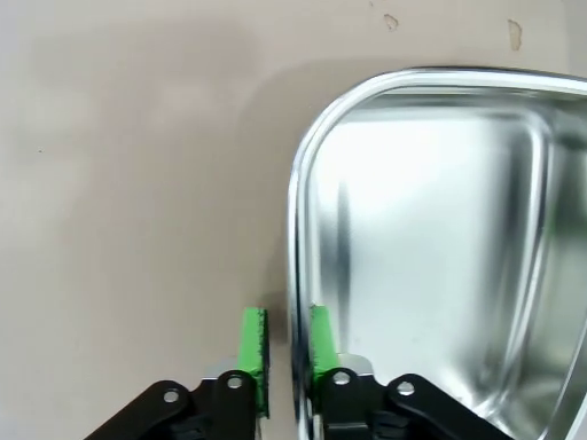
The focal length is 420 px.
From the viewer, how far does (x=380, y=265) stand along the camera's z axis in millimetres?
167

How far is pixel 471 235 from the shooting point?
0.170 metres

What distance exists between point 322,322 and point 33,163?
12.0cm

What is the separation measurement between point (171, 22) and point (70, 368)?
0.499 ft

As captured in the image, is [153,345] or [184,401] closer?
[184,401]

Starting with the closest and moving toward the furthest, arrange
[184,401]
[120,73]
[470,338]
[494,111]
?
[184,401] → [120,73] → [494,111] → [470,338]

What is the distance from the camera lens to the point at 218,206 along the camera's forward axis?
0.493ft

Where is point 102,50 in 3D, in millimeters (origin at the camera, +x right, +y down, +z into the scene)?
(-67, -59, 127)

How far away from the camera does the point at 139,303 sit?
15.8 cm

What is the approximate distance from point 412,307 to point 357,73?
10.1 cm

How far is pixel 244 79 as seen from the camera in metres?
0.137

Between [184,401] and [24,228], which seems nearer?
[184,401]

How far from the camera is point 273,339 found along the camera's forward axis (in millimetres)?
170

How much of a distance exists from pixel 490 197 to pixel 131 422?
0.518 feet

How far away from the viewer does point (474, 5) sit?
13.7 centimetres

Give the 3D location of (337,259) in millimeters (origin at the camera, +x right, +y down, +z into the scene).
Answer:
(17, 16, 164)

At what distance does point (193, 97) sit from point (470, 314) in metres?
0.153

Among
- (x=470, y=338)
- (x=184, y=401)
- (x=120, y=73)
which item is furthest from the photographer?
(x=470, y=338)

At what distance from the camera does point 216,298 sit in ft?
0.529

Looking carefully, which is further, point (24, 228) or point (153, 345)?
point (153, 345)

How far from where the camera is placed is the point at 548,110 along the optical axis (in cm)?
14.9

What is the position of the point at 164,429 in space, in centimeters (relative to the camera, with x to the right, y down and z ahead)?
(-3.2, 5.1, 9.1)

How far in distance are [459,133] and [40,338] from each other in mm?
199
